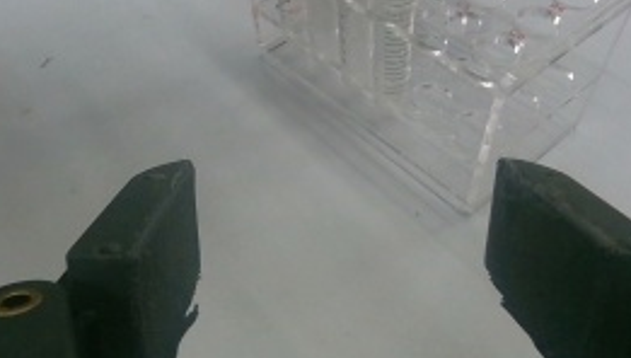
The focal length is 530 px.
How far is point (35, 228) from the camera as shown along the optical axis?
235mm

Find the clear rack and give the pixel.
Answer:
[472,95]

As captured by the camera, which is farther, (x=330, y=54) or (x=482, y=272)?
(x=330, y=54)

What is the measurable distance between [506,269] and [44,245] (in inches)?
8.03

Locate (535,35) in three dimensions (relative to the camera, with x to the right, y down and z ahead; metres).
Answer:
(0.078, -0.051, 0.191)

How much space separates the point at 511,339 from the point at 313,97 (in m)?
0.153

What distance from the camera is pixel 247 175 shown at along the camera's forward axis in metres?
0.249

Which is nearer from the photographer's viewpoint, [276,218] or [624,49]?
[276,218]

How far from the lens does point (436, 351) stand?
19.1 centimetres

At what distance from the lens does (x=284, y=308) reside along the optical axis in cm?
20.5

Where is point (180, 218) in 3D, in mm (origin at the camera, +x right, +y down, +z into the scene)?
(-24, 7, 91)

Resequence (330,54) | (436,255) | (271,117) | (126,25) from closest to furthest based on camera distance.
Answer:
(436,255)
(330,54)
(271,117)
(126,25)

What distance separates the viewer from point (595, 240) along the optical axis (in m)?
0.075

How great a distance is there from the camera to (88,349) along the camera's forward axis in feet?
0.236

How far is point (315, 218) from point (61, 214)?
0.385ft

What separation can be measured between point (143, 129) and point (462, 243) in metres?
0.167

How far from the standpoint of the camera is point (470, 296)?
0.673 ft

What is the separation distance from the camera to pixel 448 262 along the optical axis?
215mm
